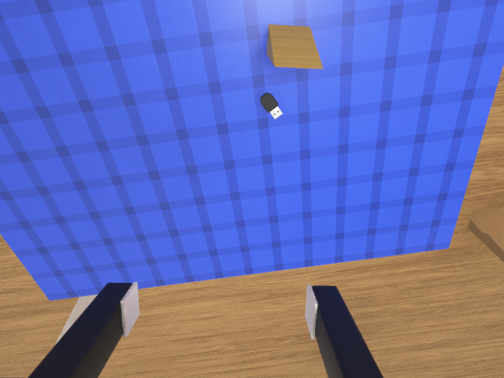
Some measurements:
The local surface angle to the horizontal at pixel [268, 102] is 1°.
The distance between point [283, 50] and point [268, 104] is 7.8 cm.
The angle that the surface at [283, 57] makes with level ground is 69°.
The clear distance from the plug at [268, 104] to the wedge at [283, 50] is 4.2 cm.
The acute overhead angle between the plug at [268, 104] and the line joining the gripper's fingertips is 52°.
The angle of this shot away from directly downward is 32°.
